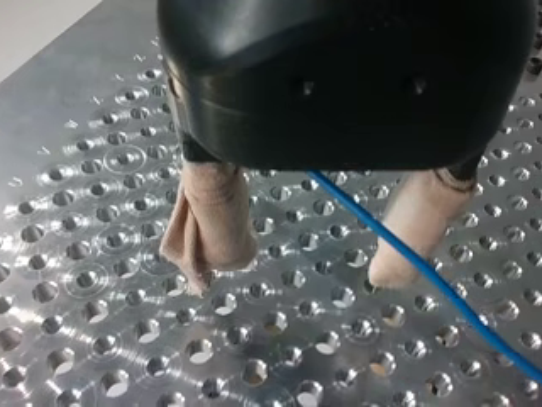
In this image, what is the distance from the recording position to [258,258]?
0.668 feet

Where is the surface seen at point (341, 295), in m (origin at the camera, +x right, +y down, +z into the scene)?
(0.027, 0.035, 0.196)

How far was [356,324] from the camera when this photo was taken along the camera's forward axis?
187 millimetres

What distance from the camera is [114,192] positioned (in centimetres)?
22.1

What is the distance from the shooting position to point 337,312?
19.0 centimetres

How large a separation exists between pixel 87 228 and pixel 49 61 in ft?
0.378

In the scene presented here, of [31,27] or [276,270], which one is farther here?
[31,27]

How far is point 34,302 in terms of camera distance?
0.186 metres

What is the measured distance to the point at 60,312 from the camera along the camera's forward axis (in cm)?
18.4

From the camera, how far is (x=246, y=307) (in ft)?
0.621

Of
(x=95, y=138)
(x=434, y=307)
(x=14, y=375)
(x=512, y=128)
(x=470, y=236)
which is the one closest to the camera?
(x=14, y=375)

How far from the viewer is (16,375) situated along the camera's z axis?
6.63 inches

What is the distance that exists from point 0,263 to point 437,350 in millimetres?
164

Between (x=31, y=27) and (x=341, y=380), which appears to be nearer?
(x=341, y=380)

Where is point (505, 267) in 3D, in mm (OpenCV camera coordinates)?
(96, 26, 208)

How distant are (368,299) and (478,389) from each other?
0.048 meters

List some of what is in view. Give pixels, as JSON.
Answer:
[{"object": "blue cable", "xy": [439, 289]}]

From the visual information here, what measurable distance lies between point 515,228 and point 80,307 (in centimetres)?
18.1
